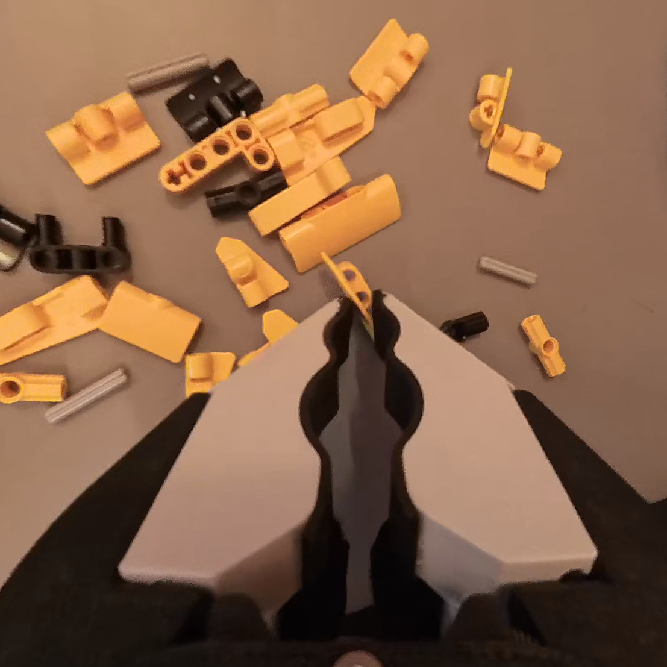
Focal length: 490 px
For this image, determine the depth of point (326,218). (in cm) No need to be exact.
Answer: 15 centimetres.
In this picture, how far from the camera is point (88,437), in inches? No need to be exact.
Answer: 6 inches.
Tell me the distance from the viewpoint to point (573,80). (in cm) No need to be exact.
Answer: 17 centimetres.
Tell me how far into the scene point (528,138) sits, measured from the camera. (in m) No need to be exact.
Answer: 0.16 metres.
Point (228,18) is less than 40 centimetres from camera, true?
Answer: Yes.
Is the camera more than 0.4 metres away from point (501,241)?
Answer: No.
